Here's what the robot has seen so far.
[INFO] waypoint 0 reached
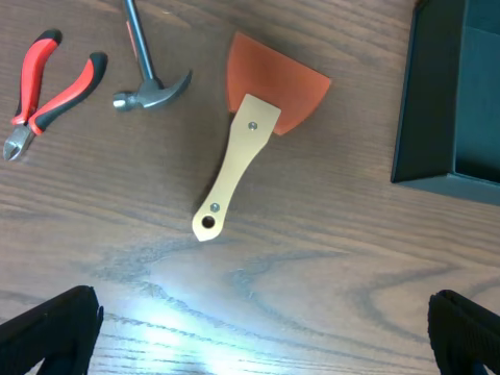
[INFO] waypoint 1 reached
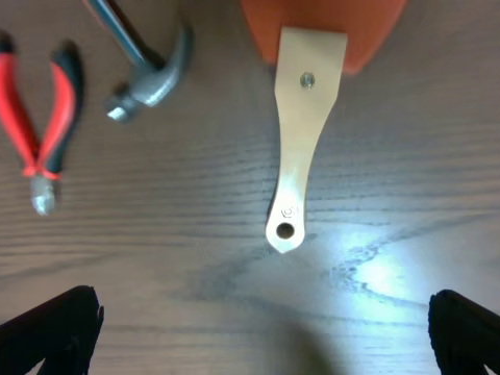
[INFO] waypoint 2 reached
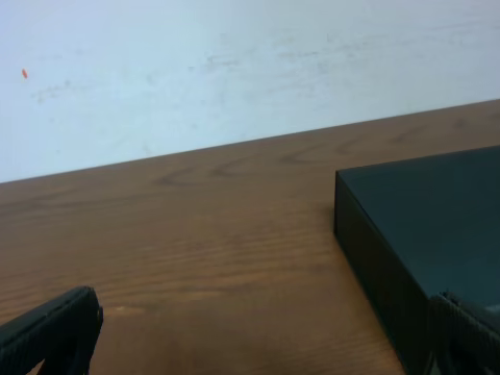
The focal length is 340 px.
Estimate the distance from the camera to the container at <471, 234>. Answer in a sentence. The depth is 22.9 cm.
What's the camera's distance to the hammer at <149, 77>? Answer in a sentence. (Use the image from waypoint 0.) I'd estimate 28.7 cm.
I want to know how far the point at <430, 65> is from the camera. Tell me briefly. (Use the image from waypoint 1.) Approximately 17.9 cm.
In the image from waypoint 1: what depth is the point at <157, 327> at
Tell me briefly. Maybe 26.5 cm.
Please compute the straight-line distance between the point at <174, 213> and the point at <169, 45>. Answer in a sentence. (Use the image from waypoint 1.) I get 10.4 cm.
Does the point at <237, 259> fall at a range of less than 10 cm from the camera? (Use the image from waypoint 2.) No
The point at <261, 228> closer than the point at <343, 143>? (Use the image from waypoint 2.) Yes
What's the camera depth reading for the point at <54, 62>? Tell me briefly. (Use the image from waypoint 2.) Close to 51.5 cm.
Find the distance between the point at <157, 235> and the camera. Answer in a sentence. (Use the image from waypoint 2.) It's about 40.8 cm away.
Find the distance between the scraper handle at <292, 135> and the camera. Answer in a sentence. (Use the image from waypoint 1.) It's 18.7 cm away.
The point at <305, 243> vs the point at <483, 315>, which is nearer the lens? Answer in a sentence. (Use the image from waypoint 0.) That's the point at <483, 315>.
